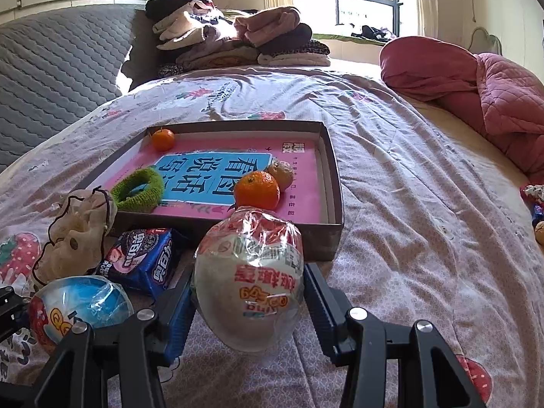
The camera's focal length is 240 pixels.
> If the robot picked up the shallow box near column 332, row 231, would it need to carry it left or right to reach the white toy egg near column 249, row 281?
left
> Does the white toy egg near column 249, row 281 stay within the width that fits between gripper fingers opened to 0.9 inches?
no
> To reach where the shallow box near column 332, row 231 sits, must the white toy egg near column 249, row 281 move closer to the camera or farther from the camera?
farther
